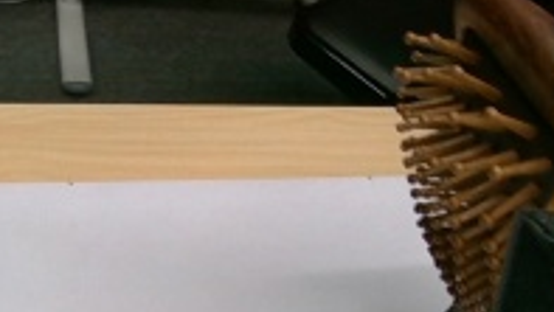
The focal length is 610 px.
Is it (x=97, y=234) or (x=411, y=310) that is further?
(x=411, y=310)

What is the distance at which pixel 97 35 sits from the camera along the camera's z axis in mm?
1719

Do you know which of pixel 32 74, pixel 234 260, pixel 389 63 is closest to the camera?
pixel 234 260

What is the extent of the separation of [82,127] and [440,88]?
11.84 inches

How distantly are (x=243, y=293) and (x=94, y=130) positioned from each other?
17.1 centimetres

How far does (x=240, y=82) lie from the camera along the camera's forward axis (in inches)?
68.36

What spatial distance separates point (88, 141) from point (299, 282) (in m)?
0.175

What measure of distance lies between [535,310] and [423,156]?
9.1 cm

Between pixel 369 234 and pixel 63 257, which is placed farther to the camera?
pixel 369 234

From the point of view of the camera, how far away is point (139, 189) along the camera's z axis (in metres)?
0.362

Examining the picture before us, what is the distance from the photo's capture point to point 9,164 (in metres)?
0.373

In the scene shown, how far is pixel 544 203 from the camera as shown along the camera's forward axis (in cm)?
14.5

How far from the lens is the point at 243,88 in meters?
1.726

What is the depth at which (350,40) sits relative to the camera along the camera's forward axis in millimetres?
1049

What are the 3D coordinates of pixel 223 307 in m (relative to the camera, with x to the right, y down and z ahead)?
(-0.028, 0.080, 0.318)

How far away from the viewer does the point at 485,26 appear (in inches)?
6.67

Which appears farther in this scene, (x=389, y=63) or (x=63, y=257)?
(x=389, y=63)

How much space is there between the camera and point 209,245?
34.7 cm

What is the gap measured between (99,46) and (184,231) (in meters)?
1.452

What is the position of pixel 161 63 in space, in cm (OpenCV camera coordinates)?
(-32.4, -25.8, 170.9)

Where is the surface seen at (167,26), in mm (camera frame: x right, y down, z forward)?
(-332, -385, 1847)

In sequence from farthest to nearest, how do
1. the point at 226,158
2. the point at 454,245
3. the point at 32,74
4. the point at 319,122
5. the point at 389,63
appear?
the point at 32,74, the point at 389,63, the point at 319,122, the point at 226,158, the point at 454,245

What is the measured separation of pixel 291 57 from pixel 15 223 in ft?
5.315
